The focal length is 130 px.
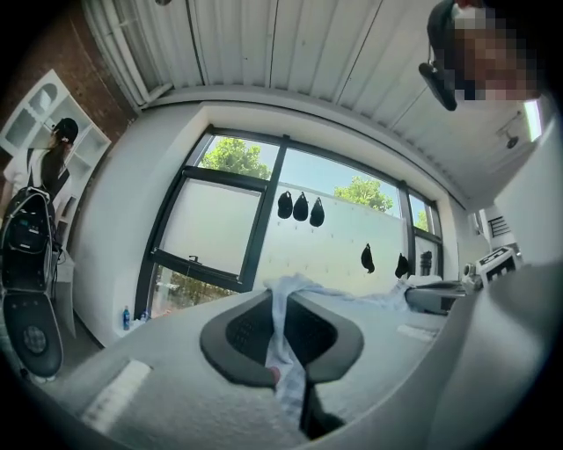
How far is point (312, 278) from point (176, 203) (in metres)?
1.38

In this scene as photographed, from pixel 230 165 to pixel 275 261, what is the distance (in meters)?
1.02

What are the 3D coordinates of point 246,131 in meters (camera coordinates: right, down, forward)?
(-0.364, -1.079, 1.339)

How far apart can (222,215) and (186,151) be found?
791mm

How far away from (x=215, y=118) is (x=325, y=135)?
1.23m

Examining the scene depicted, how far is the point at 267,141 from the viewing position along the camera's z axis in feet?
4.40

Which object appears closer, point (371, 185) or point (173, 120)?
point (173, 120)

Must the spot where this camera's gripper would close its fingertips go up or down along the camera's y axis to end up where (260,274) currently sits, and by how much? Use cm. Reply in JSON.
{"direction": "down", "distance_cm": 34.4}

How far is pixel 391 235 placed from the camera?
122.8 centimetres

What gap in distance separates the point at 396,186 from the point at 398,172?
0.21 m

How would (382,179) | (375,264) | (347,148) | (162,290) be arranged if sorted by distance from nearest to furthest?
(162,290) → (375,264) → (347,148) → (382,179)

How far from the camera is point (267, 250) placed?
1.06 m

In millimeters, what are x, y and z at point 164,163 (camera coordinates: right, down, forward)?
(-958, -520, 867)

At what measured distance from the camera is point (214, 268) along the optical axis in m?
0.92

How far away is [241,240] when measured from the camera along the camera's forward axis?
39.68 inches

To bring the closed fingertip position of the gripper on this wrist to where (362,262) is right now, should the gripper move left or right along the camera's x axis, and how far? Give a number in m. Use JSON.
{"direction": "right", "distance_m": 0.786}

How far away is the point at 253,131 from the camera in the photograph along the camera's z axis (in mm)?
1329

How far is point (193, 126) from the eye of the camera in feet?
3.39

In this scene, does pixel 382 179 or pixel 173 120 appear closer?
pixel 173 120

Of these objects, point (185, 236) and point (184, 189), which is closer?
point (185, 236)

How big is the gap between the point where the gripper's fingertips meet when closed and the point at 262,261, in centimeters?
96.5

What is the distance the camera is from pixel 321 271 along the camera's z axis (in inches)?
41.64

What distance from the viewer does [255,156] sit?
1.29m

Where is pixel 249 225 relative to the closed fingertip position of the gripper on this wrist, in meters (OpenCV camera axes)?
(-0.239, -0.044, 0.939)

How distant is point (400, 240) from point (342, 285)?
955 mm

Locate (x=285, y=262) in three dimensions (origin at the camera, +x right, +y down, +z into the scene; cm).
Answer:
(5.8, 30.8, 104.9)

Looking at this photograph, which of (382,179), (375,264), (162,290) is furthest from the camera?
(382,179)
